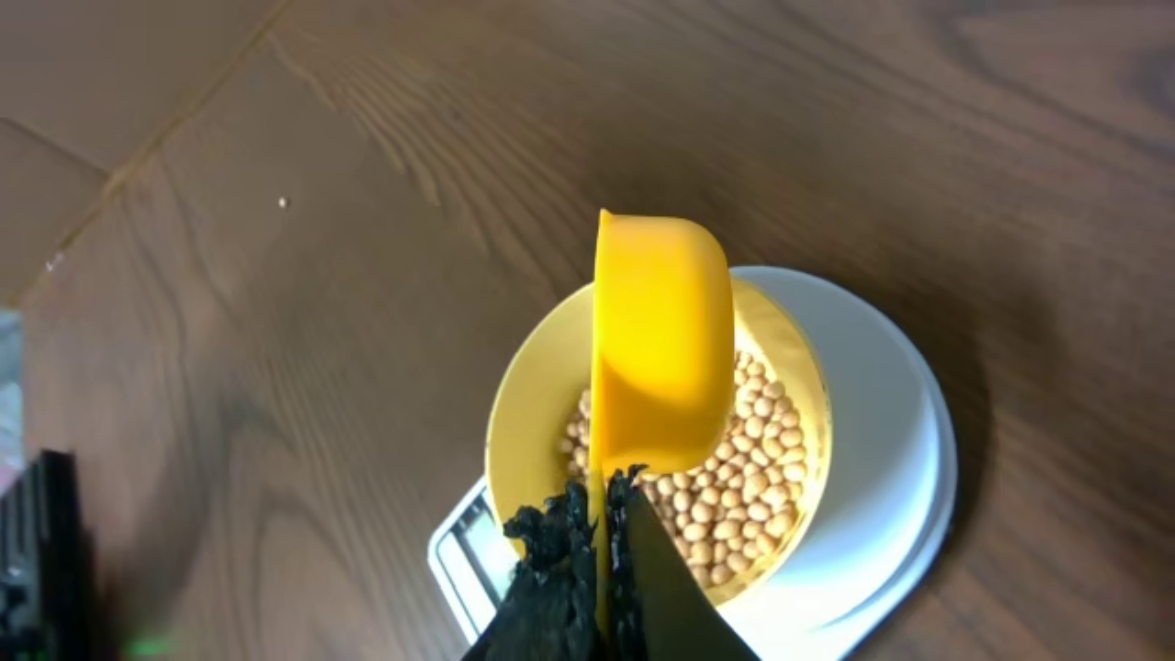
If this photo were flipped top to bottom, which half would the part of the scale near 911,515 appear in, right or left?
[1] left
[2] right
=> [2] right
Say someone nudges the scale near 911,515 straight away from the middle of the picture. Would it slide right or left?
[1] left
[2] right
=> [2] right
